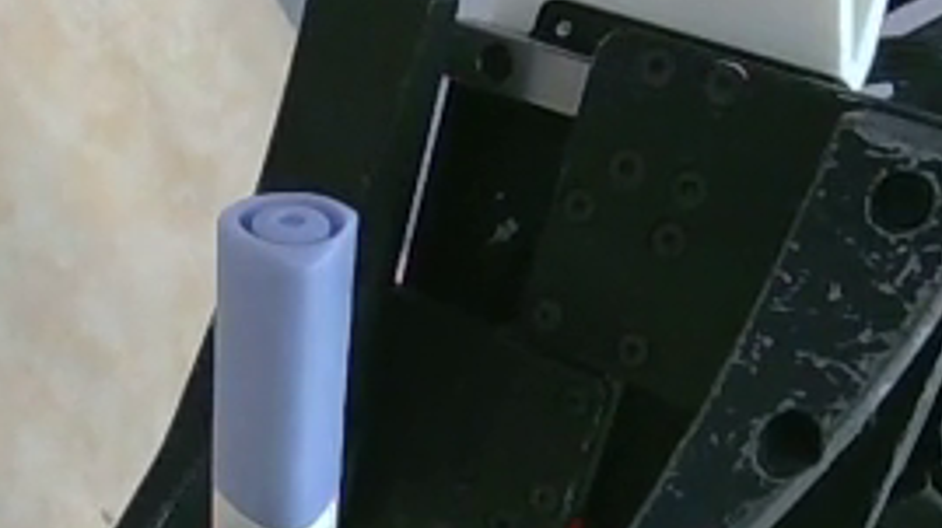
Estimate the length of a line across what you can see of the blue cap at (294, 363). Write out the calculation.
True size ≈ 1.2 cm
Edge pixels: (214, 361), (347, 365)
Size in pixels = √((347 − 214)² + (365 − 361)²) = 133 px
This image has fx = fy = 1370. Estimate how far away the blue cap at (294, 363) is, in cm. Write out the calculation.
Depth = focal length × true size ÷ size in pixels = 1370 × 1.2 ÷ 133 = 12.4 cm
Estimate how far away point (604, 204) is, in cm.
20.3
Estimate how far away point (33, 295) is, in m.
0.459
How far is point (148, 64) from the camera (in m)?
0.544
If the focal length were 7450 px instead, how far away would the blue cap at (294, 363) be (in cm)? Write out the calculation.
Depth = focal length × true size ÷ size in pixels = 7450 × 1.2 ÷ 133 = 67.2 cm
